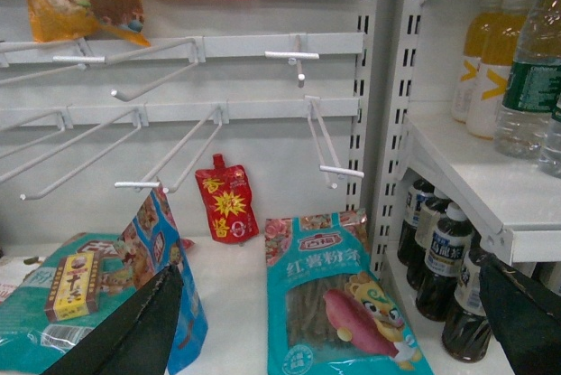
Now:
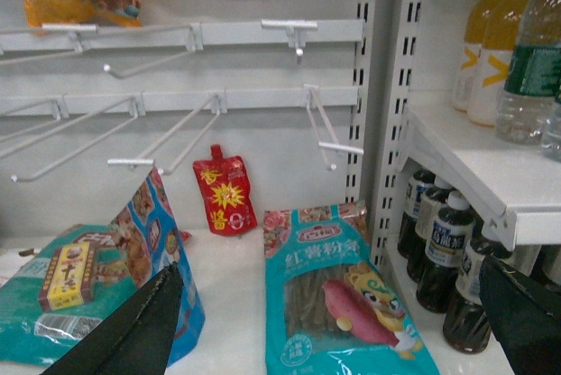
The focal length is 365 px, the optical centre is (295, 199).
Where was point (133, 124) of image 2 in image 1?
[136, 134]
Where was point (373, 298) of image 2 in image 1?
[373, 308]
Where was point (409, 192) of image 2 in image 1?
[409, 200]
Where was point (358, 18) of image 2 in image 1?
[359, 31]
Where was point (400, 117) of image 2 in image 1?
[400, 126]
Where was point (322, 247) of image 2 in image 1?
[323, 256]
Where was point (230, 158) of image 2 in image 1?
[232, 167]
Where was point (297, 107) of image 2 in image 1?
[298, 118]
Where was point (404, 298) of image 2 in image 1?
[404, 306]
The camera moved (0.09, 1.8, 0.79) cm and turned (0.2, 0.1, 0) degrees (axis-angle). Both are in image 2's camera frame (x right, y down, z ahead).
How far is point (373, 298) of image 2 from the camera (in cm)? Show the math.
In image 1: (373, 308)
Lens distortion: small
Without the rotation = (373, 308) rotated by (-0.2, -0.1, 0) degrees = (372, 309)
Disparity in y = 309 - 298 = 11 px
Pixels from centre = 309 - 199 = 110 px
Depth = (focal length * move down - pixels from centre * move ahead) / disparity = (365 * 1.8 - 110 * 0.79) / 11 = (657 - 86.9) / 11 = 570.1 / 11 = 51.8 cm
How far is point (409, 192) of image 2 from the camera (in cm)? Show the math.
In image 1: (409, 200)
Lens distortion: small
Without the rotation = (409, 200) rotated by (-0.2, -0.1, 0) degrees = (408, 201)
Disparity in y = 201 - 192 = 9 px, too small to triangulate
Depth by eye ~ 67.5 cm
